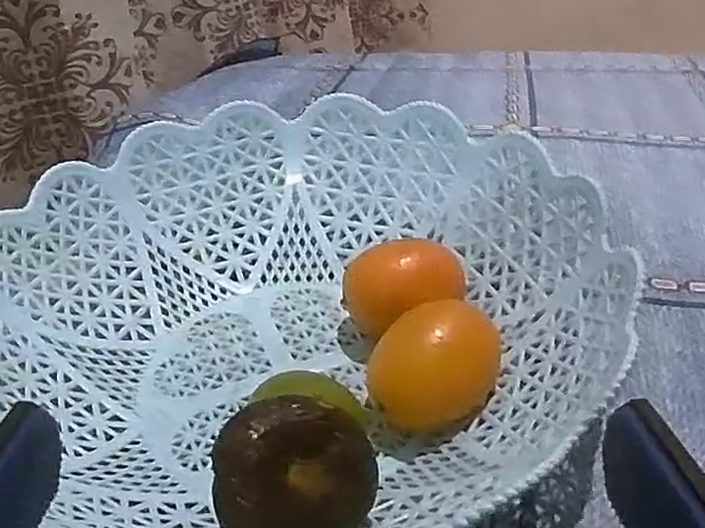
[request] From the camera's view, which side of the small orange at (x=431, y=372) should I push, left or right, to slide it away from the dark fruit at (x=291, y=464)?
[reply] left
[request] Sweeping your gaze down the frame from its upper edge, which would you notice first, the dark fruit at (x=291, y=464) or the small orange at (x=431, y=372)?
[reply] the small orange
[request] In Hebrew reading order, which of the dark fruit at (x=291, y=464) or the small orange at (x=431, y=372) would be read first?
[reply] the small orange
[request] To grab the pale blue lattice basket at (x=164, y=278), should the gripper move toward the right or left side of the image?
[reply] left
